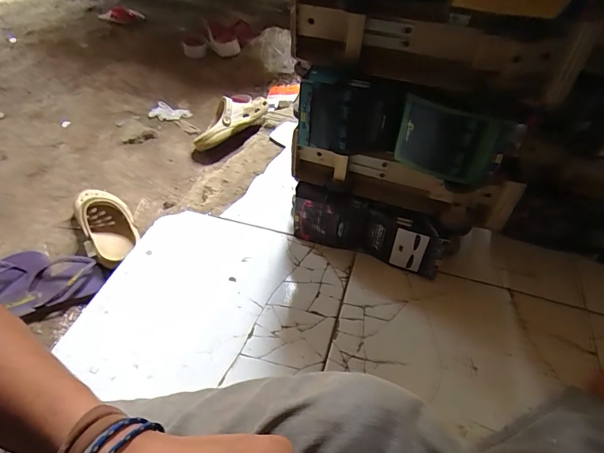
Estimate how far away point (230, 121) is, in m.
1.036
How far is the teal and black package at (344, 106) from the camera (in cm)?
57.7
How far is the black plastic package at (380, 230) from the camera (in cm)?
70.5
